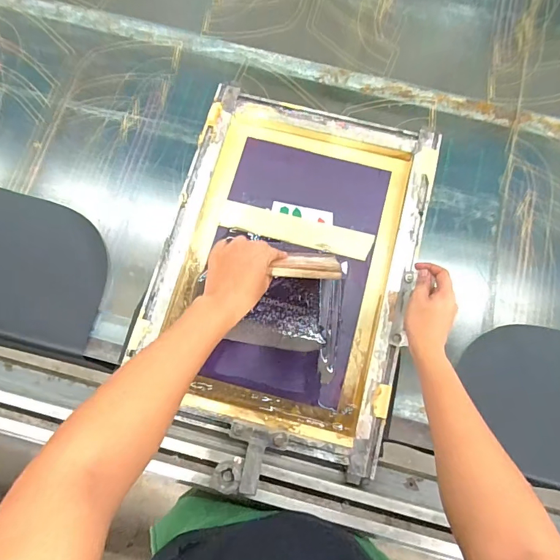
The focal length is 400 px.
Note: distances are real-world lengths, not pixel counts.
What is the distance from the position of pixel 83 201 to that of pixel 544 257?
777mm

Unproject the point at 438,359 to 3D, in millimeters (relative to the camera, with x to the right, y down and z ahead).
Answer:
(201, 100, 508)

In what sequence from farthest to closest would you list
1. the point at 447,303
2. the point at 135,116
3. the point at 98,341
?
the point at 135,116 → the point at 98,341 → the point at 447,303

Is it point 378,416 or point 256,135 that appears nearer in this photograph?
point 378,416

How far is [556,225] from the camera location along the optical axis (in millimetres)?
674

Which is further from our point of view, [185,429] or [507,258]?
[507,258]

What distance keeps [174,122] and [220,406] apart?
49.1 cm

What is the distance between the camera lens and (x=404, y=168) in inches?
26.41

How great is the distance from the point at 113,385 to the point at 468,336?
0.541m

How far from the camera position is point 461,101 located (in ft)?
2.357

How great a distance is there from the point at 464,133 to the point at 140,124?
57.0 cm

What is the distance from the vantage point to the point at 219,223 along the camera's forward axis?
2.211ft

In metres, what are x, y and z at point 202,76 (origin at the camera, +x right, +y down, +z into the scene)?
(-0.140, -0.367, 0.726)

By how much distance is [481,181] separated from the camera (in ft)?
2.278

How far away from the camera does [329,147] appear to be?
26.99 inches

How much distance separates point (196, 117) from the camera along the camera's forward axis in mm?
716

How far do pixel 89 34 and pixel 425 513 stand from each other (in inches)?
38.23

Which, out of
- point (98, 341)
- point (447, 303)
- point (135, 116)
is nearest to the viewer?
point (447, 303)

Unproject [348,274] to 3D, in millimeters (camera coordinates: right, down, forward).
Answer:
(113, -10, 655)

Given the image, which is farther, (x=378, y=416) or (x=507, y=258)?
(x=507, y=258)

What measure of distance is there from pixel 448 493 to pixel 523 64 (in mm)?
742

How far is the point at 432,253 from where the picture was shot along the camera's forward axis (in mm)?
671

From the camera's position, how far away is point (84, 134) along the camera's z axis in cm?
69.9
